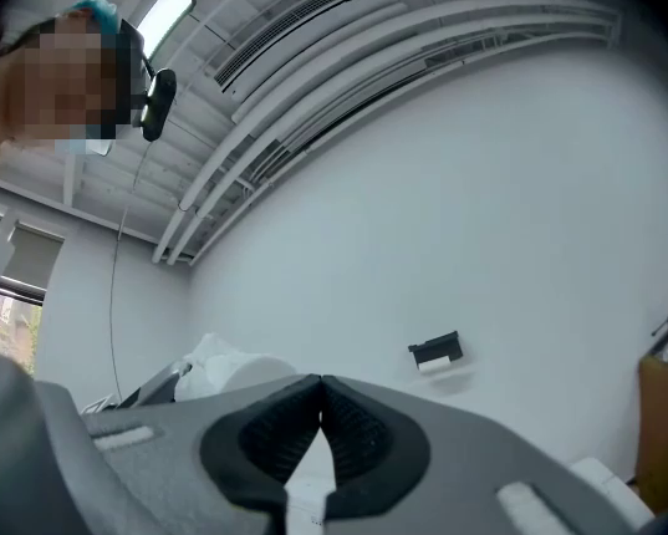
The surface at (286, 251) and the surface at (398, 195): distance in inches? Leave out the unit. 30.0
How big is the depth gap between the surface at (398, 195) and the surface at (482, 258) in inches? Leave out the unit. 10.8
Does the surface at (402, 332) appear closer to the camera than the surface at (219, 147) in this picture? (yes/no) yes
